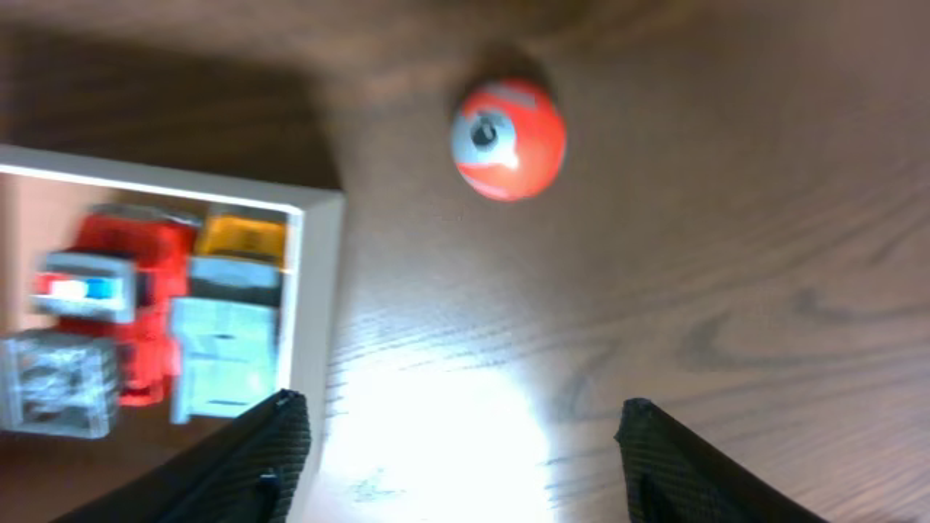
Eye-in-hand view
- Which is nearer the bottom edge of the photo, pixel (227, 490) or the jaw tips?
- Pixel (227, 490).
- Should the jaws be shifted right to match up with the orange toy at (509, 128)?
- Yes.
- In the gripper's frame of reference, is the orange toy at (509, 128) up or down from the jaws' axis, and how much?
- 3.6 cm up.
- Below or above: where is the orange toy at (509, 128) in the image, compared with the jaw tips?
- Above.
